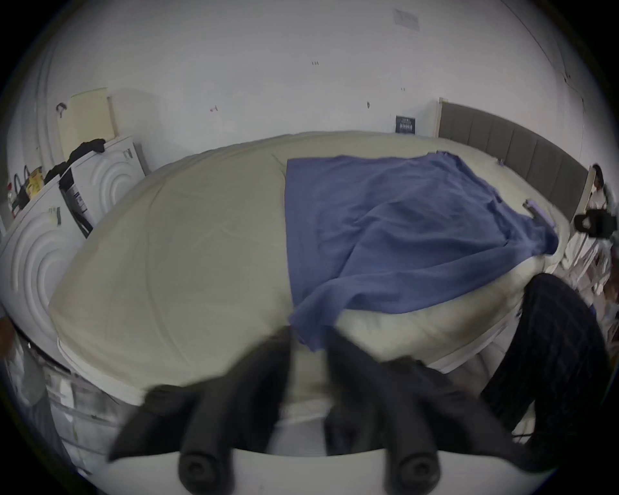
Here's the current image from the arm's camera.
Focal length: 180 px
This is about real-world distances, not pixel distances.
**Question:** Distance between point x=180, y=255 and point x=354, y=193 please
Reply in plain English.
**Answer:** About 12.5 inches apart.

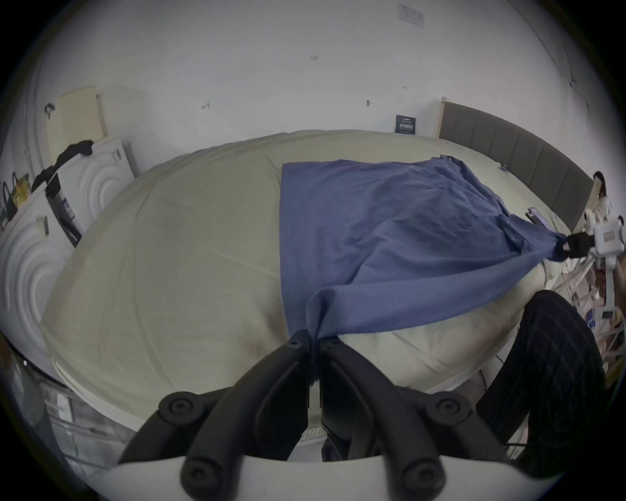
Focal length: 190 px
**Question:** Distance between point x=319, y=154 and point x=210, y=266 please
Reply in plain English.
**Answer:** About 18.6 inches apart.

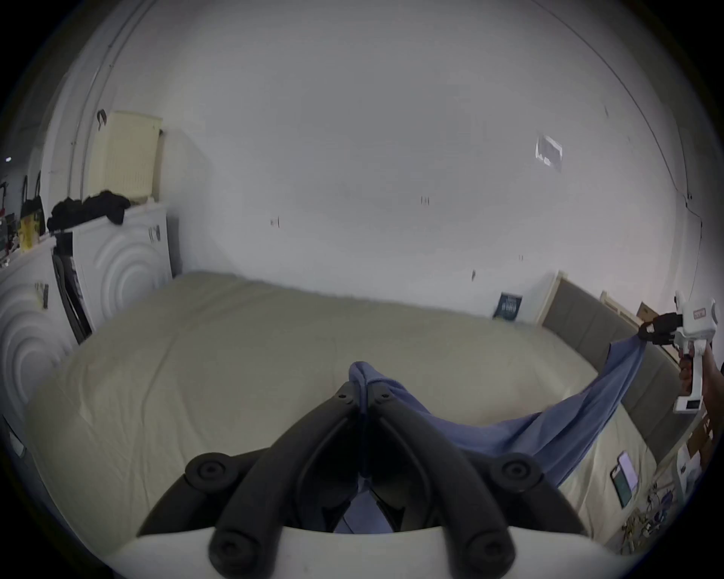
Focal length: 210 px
**Question:** Distance between point x=374, y=268 and point x=442, y=406 please
Reply in plain English.
**Answer:** About 26.2 inches apart.

